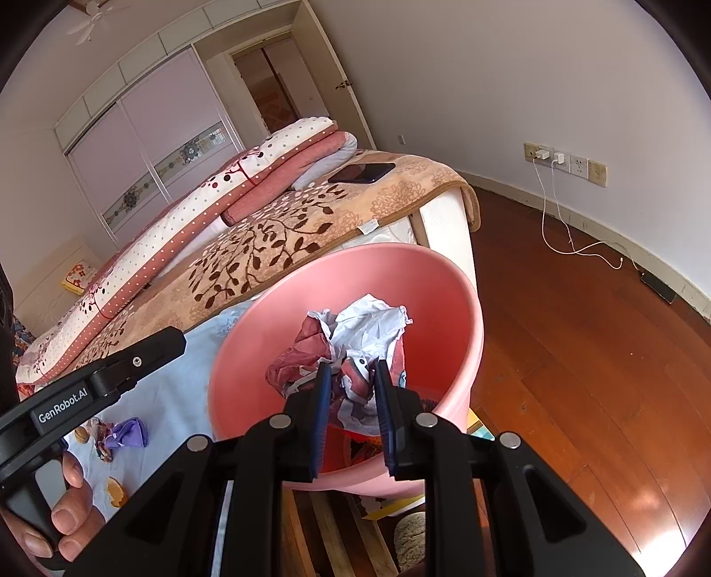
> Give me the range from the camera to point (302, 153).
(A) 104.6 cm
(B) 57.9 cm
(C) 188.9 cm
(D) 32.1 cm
B
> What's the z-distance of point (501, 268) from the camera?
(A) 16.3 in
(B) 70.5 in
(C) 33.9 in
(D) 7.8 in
C
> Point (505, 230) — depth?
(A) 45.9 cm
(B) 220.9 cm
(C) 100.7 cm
C
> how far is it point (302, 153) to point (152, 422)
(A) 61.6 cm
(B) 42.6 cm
A
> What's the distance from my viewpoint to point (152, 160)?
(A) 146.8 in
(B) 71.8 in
B
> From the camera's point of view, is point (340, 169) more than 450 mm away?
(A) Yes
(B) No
A
